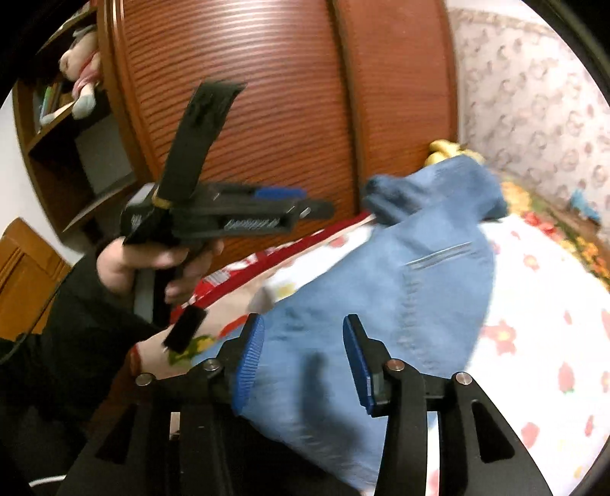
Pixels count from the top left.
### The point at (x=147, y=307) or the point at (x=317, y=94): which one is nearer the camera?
The point at (x=147, y=307).

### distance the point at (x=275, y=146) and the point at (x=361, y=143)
12.5 inches.

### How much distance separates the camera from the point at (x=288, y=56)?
21.2 inches.

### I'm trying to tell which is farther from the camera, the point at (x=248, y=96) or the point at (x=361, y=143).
The point at (x=361, y=143).

